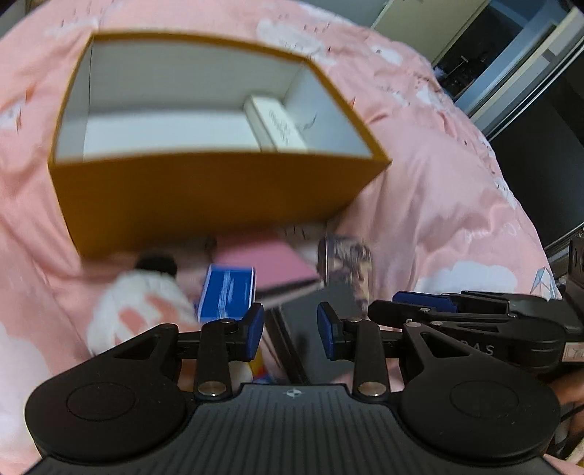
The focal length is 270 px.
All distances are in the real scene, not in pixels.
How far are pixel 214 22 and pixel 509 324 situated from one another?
21.75 inches

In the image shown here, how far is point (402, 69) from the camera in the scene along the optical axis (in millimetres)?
765

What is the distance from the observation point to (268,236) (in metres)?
0.280

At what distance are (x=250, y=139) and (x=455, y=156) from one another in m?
0.289

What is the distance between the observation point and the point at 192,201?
188 mm

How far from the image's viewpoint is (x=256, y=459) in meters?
0.039

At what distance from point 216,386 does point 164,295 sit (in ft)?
0.361

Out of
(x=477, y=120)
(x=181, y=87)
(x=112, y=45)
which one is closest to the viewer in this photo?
(x=112, y=45)

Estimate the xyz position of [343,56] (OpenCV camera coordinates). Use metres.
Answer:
(0.137, -0.510, 0.608)

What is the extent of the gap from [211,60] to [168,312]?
0.295 meters

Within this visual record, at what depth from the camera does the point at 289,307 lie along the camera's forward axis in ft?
0.629

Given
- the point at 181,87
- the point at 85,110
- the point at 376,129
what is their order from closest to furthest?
the point at 85,110 → the point at 181,87 → the point at 376,129

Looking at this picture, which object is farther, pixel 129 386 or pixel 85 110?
pixel 85 110

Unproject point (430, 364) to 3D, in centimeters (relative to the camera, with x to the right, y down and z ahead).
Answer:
(3.9, 3.4, 6.5)

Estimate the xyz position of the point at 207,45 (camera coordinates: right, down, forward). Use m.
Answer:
(-0.101, -0.232, 0.246)

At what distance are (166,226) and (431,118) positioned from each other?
57.7 cm

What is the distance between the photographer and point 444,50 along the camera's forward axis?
5.537ft

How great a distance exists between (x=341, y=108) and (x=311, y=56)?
0.374 m

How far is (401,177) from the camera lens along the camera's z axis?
30.3 centimetres

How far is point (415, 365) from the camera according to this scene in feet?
0.238

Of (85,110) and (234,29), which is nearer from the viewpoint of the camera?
(85,110)

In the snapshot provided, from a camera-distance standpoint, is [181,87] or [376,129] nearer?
[181,87]

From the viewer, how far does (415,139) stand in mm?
326
